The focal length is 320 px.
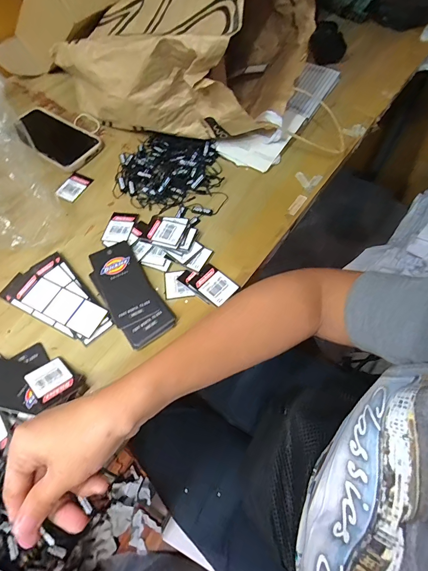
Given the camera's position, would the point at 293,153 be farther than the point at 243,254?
Yes

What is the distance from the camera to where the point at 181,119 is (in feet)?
1.41

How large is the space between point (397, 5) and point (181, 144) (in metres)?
0.52

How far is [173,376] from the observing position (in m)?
0.23

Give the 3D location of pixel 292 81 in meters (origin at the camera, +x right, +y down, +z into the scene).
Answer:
(0.112, -0.290, 0.448)

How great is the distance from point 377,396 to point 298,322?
86 millimetres

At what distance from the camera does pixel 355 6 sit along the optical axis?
62.3 cm

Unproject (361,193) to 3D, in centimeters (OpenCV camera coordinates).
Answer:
(47.9, -30.0, 102.3)

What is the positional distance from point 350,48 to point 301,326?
66.6cm

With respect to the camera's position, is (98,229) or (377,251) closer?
(98,229)

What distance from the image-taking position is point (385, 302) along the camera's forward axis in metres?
0.25

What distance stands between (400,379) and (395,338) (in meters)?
0.04

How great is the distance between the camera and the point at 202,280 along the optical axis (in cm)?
37.0

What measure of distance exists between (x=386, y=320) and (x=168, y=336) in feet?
0.68

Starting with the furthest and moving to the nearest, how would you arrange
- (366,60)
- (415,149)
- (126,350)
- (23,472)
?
(415,149), (366,60), (126,350), (23,472)

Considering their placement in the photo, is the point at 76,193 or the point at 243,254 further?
the point at 76,193

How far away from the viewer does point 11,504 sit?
207 mm

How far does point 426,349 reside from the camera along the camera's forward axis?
23.0 cm

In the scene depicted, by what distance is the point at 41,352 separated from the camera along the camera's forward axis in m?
0.34

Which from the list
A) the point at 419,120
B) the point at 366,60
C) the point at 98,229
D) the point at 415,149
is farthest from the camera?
the point at 415,149

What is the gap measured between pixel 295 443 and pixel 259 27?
1.986ft

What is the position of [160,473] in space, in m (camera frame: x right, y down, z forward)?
(-0.080, 0.282, 0.472)

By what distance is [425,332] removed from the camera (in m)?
0.23
